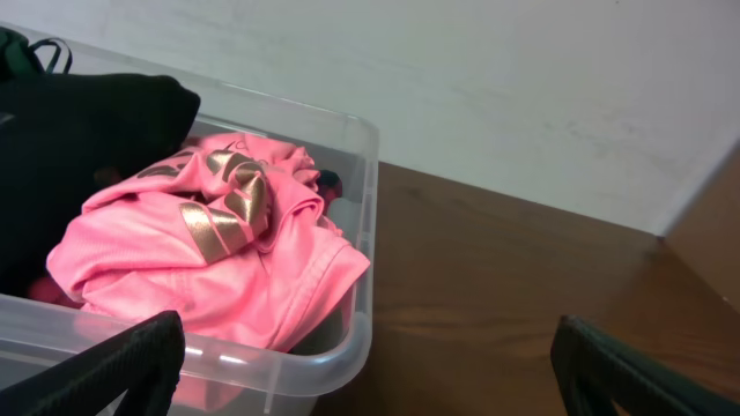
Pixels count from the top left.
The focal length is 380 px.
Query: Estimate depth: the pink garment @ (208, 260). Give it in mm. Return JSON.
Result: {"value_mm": 158}
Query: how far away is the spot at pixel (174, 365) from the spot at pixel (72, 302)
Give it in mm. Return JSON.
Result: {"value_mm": 101}
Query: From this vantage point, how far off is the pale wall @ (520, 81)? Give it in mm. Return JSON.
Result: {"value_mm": 557}
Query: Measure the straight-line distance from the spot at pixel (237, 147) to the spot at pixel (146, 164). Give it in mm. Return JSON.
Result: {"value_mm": 63}
